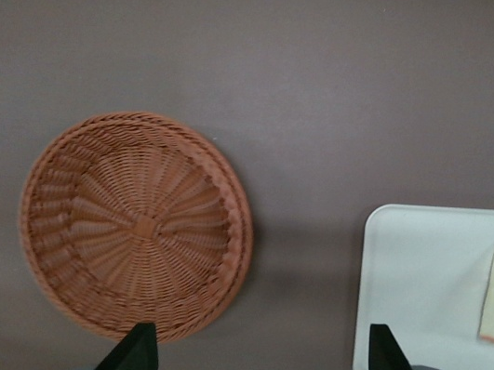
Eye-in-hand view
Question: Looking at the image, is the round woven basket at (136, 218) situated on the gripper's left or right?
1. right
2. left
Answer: 2.

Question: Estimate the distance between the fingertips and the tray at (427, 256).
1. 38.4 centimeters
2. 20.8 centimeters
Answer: 1.

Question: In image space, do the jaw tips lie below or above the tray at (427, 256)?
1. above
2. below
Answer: 2.

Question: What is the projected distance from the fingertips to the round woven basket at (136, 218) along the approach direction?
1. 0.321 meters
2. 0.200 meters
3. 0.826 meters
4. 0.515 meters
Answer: 1.

